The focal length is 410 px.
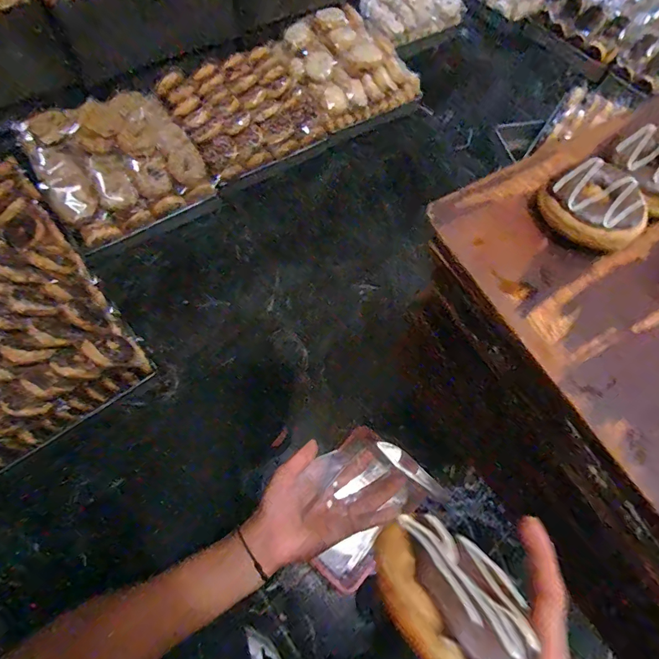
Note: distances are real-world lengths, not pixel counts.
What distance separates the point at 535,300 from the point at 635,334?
9.4cm

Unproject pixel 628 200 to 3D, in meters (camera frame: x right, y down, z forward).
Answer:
(0.276, -0.119, 0.381)

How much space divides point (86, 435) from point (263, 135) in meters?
0.93

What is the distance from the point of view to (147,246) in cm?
116.0

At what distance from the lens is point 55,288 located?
92.8 cm

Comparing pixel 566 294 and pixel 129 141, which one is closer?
pixel 566 294

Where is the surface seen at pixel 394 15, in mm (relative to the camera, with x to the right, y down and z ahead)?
(244, -1181, 1549)

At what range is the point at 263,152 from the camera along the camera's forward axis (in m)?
1.21

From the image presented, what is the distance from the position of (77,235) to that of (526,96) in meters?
1.87

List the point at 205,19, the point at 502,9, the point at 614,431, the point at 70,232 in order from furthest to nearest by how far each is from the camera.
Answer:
the point at 502,9 → the point at 205,19 → the point at 70,232 → the point at 614,431

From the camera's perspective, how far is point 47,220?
3.450 ft

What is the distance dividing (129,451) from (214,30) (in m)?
1.29

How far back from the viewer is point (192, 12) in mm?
1229

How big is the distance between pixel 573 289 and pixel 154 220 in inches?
42.65

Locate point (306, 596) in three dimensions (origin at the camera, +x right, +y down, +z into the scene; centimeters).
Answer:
(-4.6, 53.8, 83.1)

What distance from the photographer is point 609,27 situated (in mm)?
1581

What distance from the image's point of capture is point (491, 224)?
1.372 ft

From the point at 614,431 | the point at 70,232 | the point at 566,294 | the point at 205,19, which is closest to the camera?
the point at 614,431

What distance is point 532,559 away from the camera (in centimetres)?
24.9

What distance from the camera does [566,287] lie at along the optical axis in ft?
1.28

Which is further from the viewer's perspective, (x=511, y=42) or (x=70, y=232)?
(x=511, y=42)

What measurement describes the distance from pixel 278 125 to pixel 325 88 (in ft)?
0.71

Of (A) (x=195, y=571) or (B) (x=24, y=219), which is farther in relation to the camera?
(B) (x=24, y=219)
